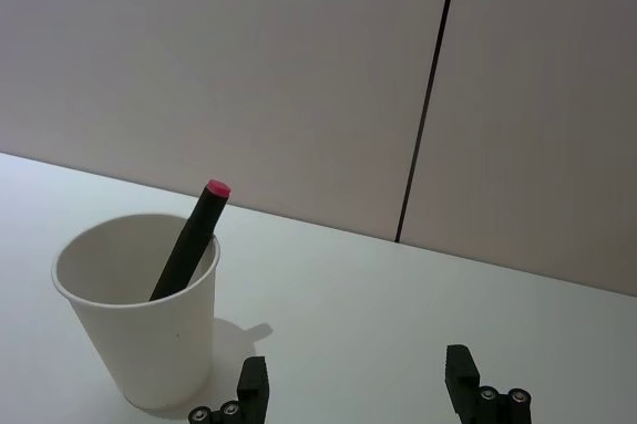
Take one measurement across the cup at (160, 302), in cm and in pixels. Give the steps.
Real size ≈ 13.1 cm
Opposite edges: (109, 221), (207, 377)
Size in pixels = √((207 − 109)² + (377 − 221)²) = 184 px
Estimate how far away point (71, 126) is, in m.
0.506
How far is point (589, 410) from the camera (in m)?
0.348
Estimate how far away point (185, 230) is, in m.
0.273
